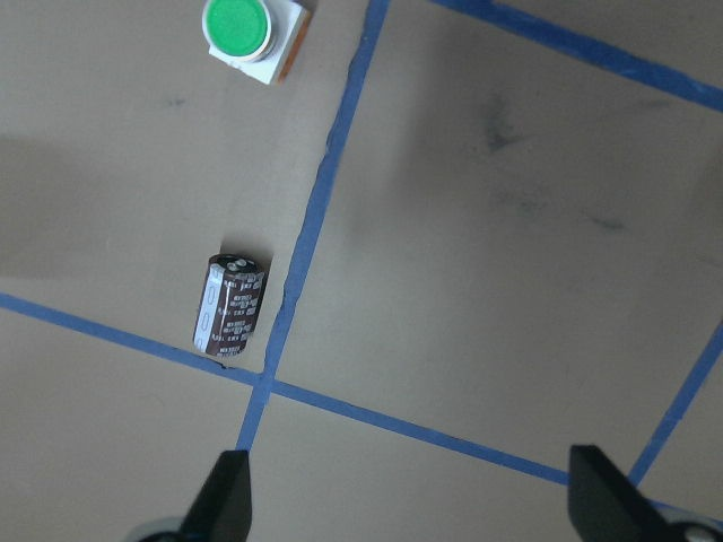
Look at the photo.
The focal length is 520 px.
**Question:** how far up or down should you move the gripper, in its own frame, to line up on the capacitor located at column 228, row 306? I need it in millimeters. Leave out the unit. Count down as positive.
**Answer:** -28

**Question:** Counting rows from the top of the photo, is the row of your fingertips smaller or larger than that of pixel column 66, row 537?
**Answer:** Smaller

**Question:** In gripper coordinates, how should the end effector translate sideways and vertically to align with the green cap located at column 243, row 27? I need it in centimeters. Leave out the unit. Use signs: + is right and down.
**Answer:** (-5.9, -14.7)

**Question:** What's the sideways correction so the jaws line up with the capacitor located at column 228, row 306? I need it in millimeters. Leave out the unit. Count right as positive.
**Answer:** -84

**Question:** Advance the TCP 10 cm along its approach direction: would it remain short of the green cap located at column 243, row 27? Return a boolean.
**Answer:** False

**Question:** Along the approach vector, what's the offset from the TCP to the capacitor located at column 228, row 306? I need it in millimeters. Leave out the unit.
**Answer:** 118

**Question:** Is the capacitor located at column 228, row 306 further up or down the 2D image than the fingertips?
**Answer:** Up

